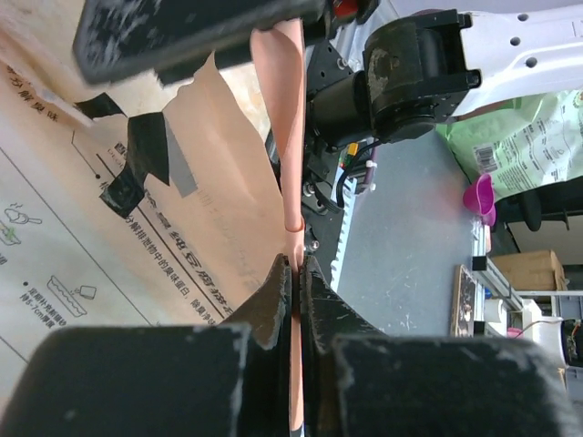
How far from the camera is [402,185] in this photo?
0.50m

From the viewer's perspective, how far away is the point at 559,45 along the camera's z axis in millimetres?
253

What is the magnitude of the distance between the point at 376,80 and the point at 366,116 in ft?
0.13

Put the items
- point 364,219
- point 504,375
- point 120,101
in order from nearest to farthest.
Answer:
point 504,375, point 120,101, point 364,219

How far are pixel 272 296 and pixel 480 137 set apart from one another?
0.61 metres

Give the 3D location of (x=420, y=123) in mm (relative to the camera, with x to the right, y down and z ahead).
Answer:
(97, -74, 276)

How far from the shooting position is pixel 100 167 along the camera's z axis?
21.7 cm

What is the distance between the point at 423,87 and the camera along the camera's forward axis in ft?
0.86

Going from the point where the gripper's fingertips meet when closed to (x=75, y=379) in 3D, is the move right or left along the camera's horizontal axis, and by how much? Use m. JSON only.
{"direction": "left", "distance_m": 0.020}

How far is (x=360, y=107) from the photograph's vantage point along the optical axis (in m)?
0.32

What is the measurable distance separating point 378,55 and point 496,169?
0.46 metres

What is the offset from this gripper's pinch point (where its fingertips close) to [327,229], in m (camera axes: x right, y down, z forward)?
(0.031, -0.008, 0.213)

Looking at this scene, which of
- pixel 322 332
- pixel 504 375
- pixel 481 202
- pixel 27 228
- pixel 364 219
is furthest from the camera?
pixel 481 202

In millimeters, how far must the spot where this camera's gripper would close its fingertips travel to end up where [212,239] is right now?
125

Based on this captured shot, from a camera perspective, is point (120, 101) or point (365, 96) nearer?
point (120, 101)

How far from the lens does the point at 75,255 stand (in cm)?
20.1

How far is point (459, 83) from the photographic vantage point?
25.8cm

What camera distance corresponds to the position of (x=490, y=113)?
0.59 meters

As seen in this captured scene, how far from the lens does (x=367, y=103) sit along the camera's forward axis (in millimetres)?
317

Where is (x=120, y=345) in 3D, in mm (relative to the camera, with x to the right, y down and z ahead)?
(-16, 12, 32)

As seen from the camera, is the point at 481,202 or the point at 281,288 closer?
the point at 281,288

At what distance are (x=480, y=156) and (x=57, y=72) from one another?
0.62 m

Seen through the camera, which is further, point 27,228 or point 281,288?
point 27,228

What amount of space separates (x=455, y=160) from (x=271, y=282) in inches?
25.56

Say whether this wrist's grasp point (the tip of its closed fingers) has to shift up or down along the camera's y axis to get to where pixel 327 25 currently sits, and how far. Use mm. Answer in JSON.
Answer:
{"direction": "up", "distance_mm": 89}

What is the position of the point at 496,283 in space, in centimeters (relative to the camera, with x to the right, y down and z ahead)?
(39.8, 12.8, 70.0)

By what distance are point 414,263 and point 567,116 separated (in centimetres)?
35.6
